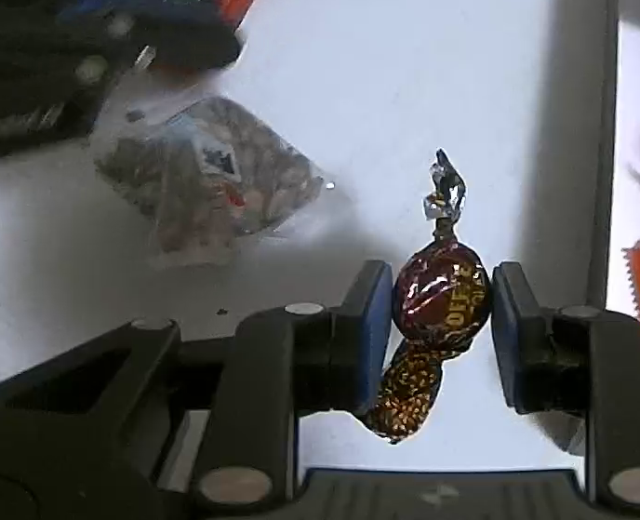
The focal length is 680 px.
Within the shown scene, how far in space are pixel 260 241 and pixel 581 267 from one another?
0.120 meters

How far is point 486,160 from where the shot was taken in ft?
0.898

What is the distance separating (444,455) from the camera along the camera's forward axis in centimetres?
21.8

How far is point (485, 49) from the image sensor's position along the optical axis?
1.004ft

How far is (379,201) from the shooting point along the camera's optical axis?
0.271m

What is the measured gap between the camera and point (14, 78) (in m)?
0.147

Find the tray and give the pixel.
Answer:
(617, 126)

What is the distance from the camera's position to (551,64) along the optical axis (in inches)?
11.64

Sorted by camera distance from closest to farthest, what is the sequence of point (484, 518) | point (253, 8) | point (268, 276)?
point (484, 518) < point (268, 276) < point (253, 8)

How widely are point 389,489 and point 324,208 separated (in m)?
0.215

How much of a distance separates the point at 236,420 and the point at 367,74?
0.833 feet

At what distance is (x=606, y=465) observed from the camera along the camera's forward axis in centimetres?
6.2

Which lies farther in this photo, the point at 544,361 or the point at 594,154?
the point at 594,154

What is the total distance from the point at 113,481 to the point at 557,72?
0.282 metres

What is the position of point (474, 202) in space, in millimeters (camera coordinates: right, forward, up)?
(59, 263, 22)

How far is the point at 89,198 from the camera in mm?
291

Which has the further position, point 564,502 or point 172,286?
point 172,286

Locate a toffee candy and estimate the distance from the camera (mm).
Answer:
(442, 294), 143 mm

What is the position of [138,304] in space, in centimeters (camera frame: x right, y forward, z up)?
(-6.9, 26.2, -1.9)
